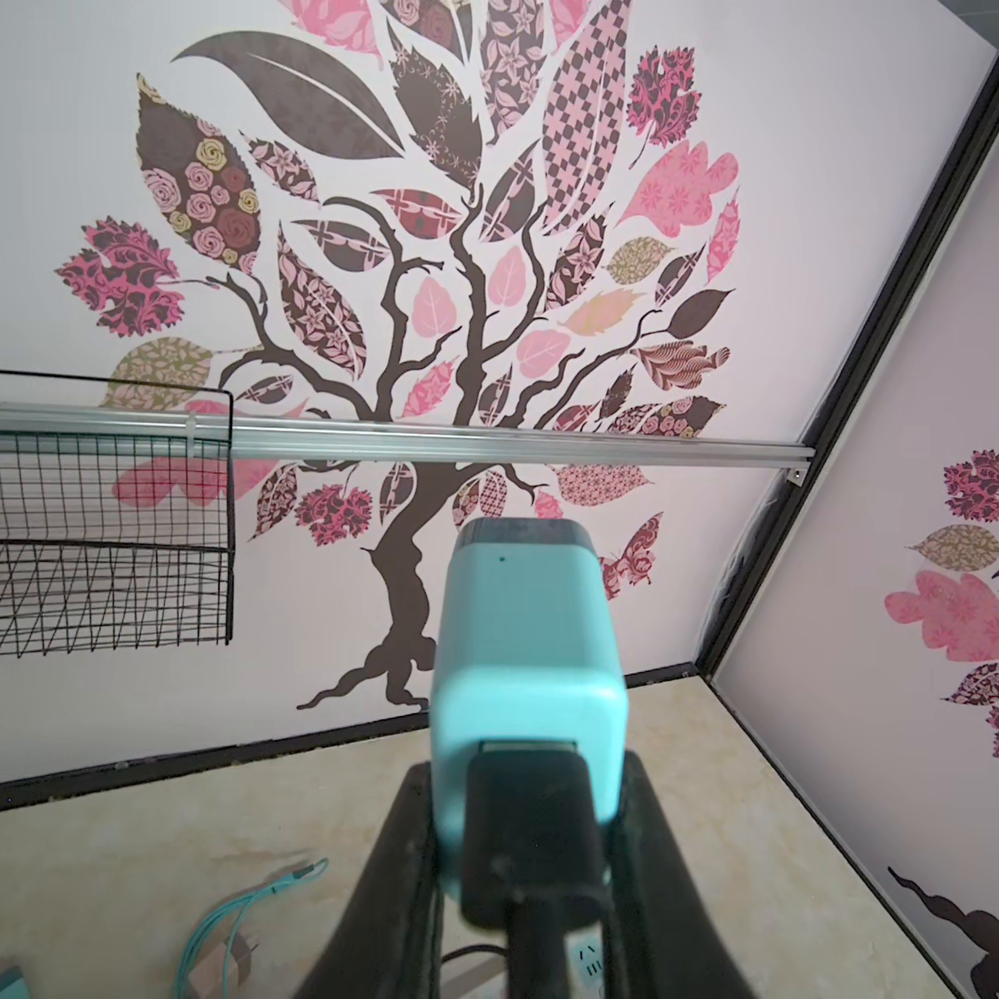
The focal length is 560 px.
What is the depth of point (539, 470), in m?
0.73
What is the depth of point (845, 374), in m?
0.85
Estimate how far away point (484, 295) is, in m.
0.58
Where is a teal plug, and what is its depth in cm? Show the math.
Position in the image: (529, 681)
Opposite edges: (431, 705), (627, 705)
Size in the image = 627 - 431 = 196 px
Actual size ≈ 2.6 cm
Distance = focal length · actual size / size in the image = 560 · 2.6 / 196 = 7.4 cm
